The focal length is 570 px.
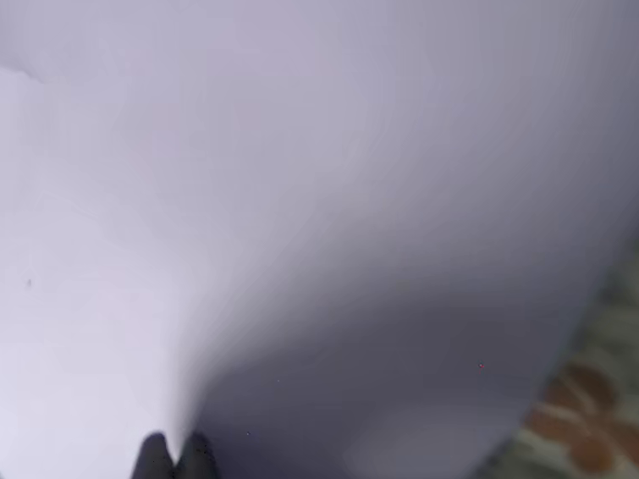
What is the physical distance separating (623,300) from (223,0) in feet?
0.169

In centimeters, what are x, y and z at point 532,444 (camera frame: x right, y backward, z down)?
(2.4, -8.2, 2.2)

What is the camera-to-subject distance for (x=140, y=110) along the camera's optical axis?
0.084 m

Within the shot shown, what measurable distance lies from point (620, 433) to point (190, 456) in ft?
0.177

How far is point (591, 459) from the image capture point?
7.8cm

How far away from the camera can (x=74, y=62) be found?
87 mm

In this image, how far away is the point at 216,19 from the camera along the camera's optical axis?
0.224 feet

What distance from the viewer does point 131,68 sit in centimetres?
8.0

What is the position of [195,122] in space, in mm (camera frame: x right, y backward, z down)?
(-18, -79, -16)

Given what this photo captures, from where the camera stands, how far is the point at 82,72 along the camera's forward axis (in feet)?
0.287

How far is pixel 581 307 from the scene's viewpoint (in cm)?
6.9

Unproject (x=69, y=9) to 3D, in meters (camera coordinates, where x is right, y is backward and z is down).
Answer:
(-0.040, -0.081, -0.034)

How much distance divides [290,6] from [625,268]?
4.1 cm

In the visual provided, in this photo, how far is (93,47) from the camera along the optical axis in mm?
82

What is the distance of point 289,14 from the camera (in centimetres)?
6.3
